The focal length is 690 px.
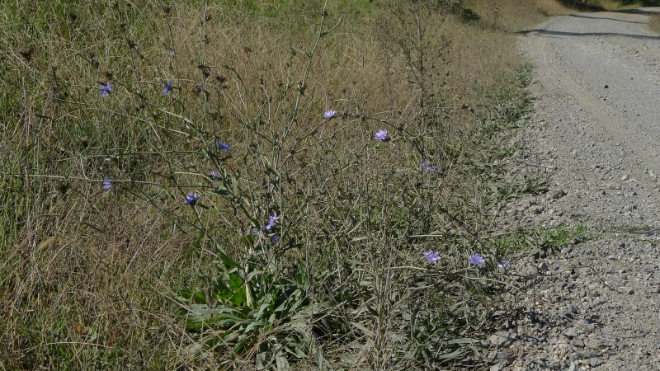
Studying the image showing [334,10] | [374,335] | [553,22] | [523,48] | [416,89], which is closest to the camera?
[374,335]

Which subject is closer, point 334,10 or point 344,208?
point 344,208

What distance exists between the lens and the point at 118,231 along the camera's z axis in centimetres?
288

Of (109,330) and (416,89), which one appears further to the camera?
(416,89)

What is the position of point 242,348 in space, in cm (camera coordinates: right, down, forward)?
(-31, 58, 246)

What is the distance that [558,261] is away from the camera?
3228 millimetres

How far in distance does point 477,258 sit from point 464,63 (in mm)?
6147

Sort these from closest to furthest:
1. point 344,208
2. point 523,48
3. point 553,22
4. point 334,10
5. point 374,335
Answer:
point 374,335 < point 344,208 < point 334,10 < point 523,48 < point 553,22

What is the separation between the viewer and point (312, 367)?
2.24 metres

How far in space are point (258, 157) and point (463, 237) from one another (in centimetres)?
93

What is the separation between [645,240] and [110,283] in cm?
253

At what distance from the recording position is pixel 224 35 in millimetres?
5444

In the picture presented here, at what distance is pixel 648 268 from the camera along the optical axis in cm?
306

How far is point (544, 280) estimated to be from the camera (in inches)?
118

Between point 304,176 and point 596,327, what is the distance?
1476 millimetres

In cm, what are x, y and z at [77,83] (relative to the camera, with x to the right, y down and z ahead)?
(-161, -65, 439)

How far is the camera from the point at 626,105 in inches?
284

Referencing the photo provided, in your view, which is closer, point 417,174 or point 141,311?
point 141,311

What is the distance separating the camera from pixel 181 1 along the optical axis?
6.50 metres

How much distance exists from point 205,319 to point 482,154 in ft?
10.3

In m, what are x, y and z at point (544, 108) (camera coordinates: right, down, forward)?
(2.19, -0.79, 7.05)

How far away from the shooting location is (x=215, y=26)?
6.11 m

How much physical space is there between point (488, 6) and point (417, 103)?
14.2 meters
